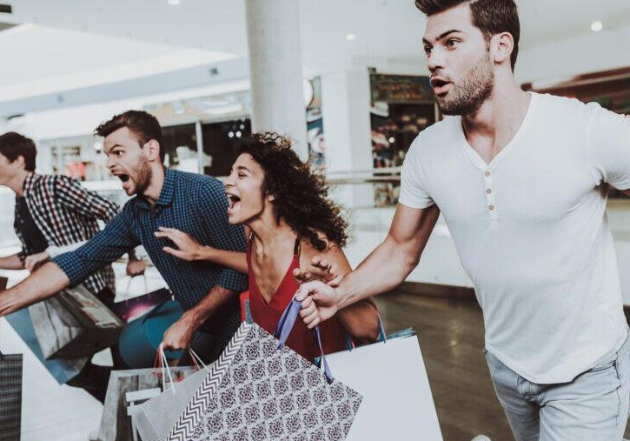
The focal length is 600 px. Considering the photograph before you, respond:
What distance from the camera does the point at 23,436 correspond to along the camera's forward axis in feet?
11.9

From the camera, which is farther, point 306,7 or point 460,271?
point 306,7

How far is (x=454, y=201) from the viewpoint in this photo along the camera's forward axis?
1.70m

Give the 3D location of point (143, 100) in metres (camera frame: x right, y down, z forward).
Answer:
(-5.14, -3.60, 17.90)

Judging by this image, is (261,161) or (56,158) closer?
(261,161)

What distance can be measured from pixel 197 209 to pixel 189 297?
0.40 meters

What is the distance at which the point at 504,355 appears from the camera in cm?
175

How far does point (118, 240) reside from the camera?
278 cm

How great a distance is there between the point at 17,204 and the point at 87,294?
106 cm

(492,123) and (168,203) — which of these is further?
(168,203)

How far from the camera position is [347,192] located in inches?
335

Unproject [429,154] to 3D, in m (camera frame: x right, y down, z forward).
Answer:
(0.34, -0.20, 1.79)

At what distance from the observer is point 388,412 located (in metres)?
1.64

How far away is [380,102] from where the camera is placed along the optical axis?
15.8 m

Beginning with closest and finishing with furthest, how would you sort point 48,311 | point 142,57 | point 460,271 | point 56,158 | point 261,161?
point 261,161
point 48,311
point 460,271
point 142,57
point 56,158

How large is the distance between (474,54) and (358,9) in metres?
9.09

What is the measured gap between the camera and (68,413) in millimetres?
3982

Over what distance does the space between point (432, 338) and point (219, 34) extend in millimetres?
8112

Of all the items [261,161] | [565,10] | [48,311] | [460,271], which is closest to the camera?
[261,161]

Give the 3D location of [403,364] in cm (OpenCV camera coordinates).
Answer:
(24, 39, 165)

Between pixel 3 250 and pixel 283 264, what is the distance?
528 inches

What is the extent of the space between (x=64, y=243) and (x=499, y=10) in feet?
9.38

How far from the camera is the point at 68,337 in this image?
2804 mm
